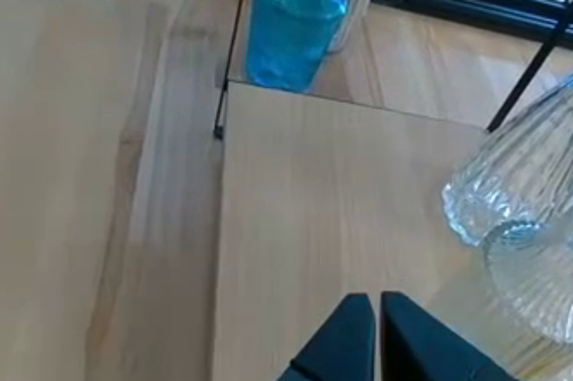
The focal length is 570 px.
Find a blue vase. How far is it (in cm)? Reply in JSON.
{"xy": [298, 11], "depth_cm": 39.8}
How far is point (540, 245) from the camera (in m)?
0.215
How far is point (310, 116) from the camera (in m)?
0.375
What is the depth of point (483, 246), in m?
0.227
